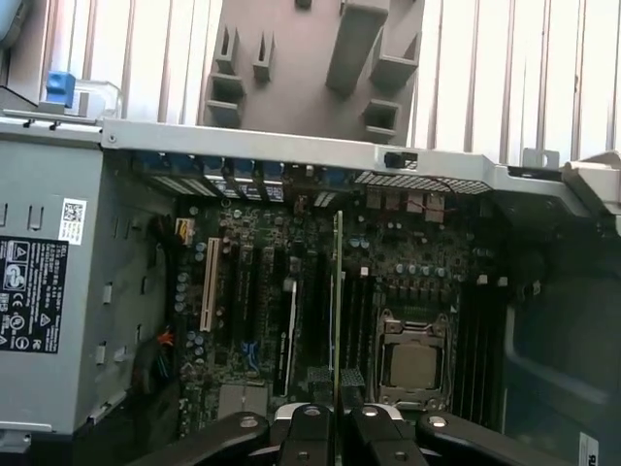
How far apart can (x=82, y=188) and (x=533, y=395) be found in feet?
1.248

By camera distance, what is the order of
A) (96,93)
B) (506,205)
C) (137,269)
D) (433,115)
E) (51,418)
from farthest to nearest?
(433,115)
(506,205)
(137,269)
(96,93)
(51,418)

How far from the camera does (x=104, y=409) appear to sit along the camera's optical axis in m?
0.247

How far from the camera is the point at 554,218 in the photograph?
0.280 meters

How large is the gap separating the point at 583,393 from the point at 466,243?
15.6 centimetres

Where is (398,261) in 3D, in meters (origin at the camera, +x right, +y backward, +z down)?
(0.087, -0.375, 0.022)

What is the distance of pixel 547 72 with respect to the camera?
413mm

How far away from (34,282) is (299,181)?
0.170 metres

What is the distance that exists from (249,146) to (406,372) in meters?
0.262

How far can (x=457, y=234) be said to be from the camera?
38.0 cm

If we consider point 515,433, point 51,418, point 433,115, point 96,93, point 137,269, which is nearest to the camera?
point 51,418

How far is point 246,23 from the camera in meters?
0.390

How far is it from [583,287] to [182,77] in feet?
1.328

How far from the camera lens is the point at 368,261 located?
0.373 meters

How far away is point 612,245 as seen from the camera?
0.850 ft

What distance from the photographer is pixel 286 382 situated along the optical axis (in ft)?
0.974

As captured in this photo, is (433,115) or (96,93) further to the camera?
(433,115)

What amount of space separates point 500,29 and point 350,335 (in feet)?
1.192

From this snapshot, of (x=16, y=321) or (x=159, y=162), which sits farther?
(x=159, y=162)

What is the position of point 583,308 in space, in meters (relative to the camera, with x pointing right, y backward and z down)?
(0.206, -0.284, 0.052)

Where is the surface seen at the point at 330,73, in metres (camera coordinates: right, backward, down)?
(0.021, -0.367, -0.158)

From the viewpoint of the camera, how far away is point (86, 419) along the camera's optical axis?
0.230 meters

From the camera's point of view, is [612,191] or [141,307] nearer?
[612,191]
